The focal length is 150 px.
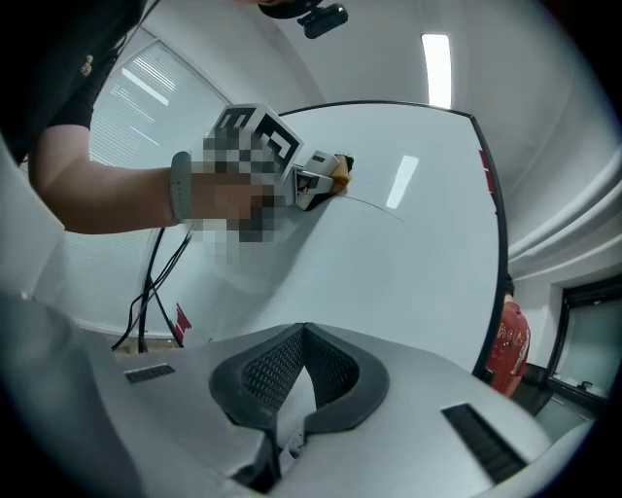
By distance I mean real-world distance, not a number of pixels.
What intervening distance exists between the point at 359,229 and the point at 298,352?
0.616 feet

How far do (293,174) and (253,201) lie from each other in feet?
0.195

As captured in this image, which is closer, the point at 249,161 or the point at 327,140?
the point at 249,161

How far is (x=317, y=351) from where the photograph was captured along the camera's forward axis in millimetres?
82

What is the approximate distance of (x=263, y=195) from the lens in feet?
0.549

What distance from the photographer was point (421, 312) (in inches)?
6.14

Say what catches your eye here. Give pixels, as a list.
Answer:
- red shirt (506, 350)

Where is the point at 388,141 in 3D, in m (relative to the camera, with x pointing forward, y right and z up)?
(0.249, 0.165, 0.223)

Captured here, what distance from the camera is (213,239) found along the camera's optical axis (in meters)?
0.363

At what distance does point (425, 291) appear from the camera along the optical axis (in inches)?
6.37

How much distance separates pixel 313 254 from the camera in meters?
0.239

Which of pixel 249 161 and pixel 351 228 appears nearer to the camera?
pixel 249 161

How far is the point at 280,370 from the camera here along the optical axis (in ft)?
0.230

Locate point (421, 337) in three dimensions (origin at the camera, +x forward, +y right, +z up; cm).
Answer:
(14.6, 14.5, -11.9)

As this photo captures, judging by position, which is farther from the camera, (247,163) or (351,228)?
(351,228)

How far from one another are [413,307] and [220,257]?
40.2cm

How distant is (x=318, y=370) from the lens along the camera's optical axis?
0.079m

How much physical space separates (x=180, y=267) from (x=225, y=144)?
0.516m
